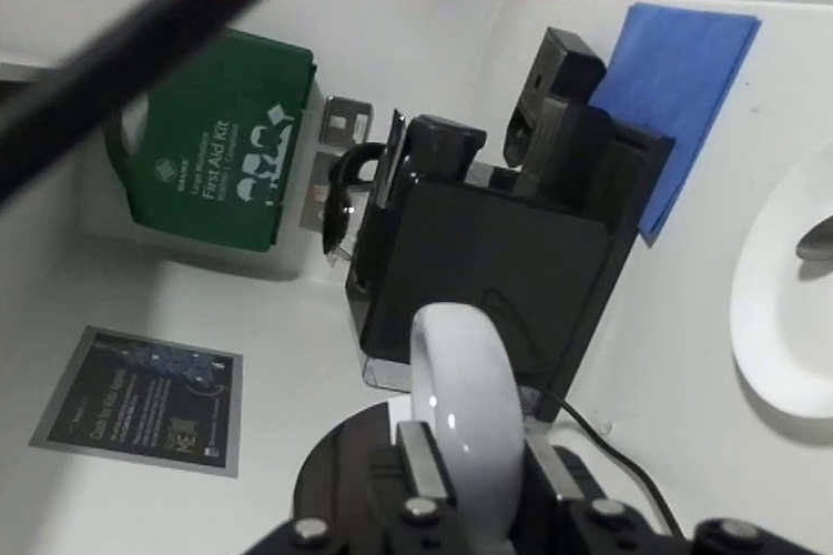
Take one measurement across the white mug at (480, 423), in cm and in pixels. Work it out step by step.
Real size ≈ 1.9 cm
Edge pixels: (435, 436), (521, 412)
Apparent size = √((521 - 435)² + (436 - 412)²) = 89 px
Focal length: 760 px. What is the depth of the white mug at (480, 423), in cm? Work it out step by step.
Distance = focal length · real size / apparent size = 760 · 1.9 / 89 = 16.2 cm
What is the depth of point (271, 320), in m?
1.245
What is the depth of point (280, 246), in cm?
139.9
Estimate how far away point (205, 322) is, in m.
1.177
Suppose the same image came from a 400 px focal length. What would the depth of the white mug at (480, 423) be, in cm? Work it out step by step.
Distance = focal length · real size / apparent size = 400 · 1.9 / 89 = 8.5 cm
